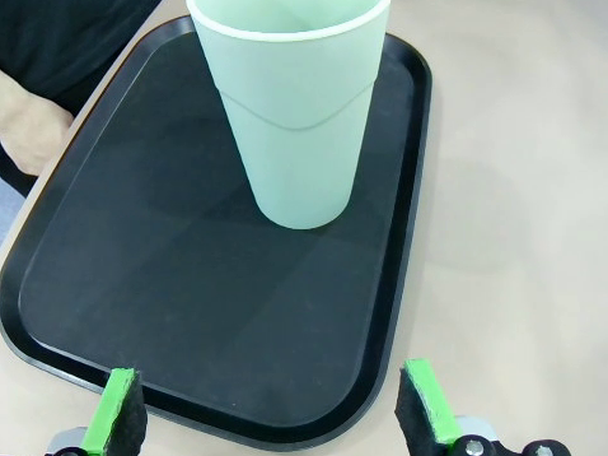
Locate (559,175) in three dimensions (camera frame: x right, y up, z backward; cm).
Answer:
(20.1, 4.3, -32.4)

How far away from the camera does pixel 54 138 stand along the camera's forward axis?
445mm

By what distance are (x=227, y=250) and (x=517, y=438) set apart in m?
0.22

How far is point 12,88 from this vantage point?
399mm

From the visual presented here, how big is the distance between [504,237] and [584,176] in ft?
0.34

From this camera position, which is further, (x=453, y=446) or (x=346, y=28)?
(x=346, y=28)

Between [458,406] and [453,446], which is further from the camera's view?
[458,406]

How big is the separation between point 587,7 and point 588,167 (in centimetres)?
28.2

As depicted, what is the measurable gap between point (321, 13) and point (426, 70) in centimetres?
15.9

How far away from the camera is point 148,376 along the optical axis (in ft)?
0.83

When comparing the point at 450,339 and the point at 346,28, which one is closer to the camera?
the point at 346,28

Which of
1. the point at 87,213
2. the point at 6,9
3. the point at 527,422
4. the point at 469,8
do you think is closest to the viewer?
the point at 527,422

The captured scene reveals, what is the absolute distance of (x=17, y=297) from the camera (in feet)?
0.91

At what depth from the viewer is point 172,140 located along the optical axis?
1.116ft

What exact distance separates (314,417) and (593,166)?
295mm

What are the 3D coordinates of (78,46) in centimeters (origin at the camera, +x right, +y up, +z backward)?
(-24.1, 20.0, -43.2)

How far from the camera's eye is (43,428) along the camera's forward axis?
0.779ft

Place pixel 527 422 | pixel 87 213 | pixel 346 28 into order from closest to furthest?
pixel 346 28
pixel 527 422
pixel 87 213

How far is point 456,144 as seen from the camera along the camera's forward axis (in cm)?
33.7

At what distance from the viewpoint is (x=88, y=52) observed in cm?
44.4

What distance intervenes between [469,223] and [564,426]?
14.9 centimetres

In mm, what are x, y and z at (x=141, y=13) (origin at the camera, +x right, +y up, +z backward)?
(-183, 251, -472)

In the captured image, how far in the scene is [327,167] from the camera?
245 mm
